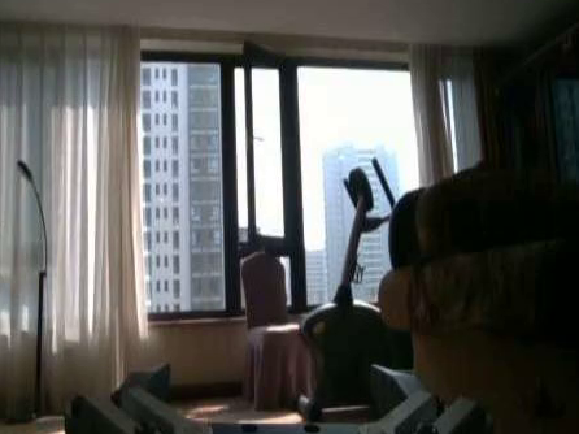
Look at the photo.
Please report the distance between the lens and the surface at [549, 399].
1.158 m
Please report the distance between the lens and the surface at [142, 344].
3.255 m
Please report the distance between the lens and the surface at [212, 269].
3.718 m
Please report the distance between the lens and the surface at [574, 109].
3.731 m
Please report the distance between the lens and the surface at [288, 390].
3.033 m
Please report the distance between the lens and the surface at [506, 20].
3.839 m
